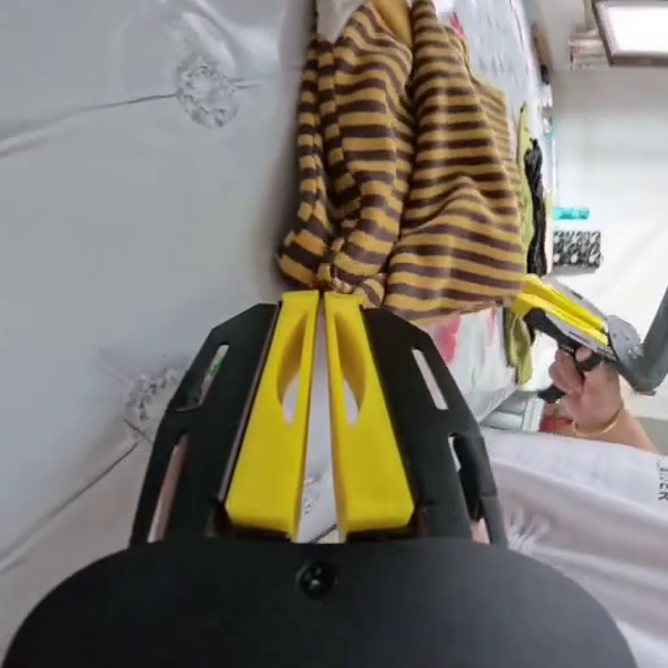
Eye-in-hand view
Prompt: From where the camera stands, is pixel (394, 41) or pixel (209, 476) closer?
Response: pixel (209, 476)

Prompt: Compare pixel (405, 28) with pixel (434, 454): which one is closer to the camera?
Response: pixel (434, 454)

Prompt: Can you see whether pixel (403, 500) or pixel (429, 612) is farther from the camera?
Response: pixel (403, 500)

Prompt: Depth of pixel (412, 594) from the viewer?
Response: 4.8 centimetres

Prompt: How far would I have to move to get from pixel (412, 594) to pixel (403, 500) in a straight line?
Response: 2.0 centimetres

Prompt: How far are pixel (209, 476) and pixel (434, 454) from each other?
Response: 4.6 centimetres

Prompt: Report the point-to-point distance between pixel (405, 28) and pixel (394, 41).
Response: 3.1 centimetres

